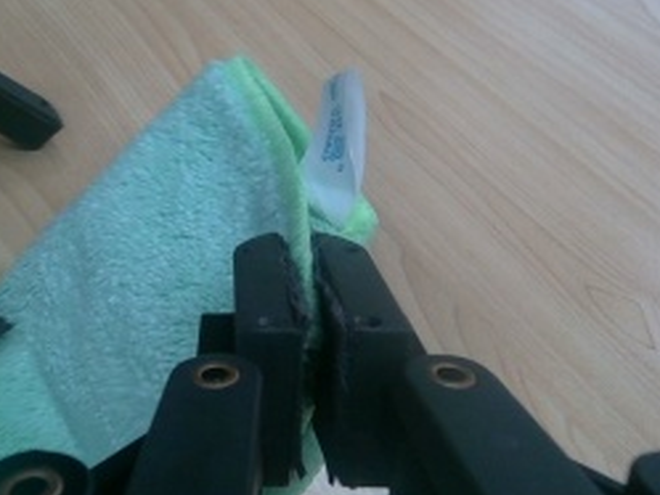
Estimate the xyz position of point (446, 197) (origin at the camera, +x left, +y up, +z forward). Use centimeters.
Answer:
(-4.9, 2.2, 25.7)

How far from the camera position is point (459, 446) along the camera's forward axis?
6.0 cm

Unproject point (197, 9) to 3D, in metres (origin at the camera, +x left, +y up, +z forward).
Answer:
(0.070, 0.126, 0.298)

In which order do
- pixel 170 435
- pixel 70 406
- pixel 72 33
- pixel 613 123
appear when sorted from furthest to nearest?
pixel 613 123 → pixel 72 33 → pixel 70 406 → pixel 170 435

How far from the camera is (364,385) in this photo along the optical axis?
7.7cm

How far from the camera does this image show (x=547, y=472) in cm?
5.7

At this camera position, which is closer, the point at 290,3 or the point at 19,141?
the point at 19,141

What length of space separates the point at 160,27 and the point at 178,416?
27.0cm

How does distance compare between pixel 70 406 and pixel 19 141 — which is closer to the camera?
pixel 70 406

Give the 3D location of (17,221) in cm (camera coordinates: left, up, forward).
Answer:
(12.5, 1.1, 21.6)

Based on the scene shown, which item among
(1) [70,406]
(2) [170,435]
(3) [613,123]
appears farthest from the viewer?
(3) [613,123]

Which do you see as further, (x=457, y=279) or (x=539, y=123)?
(x=539, y=123)

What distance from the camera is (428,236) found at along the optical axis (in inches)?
9.63

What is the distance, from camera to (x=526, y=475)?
0.056 metres

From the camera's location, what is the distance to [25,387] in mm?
181

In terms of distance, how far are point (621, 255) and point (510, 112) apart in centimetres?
8.4

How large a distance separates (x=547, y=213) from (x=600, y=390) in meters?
0.077

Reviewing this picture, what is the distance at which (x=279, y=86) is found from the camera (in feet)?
0.907

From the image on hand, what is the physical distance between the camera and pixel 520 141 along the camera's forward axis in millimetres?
282

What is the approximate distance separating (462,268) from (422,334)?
0.035m

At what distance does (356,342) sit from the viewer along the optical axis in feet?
0.248

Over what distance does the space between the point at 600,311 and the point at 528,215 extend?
4.7 cm

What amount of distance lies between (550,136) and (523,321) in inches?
4.01
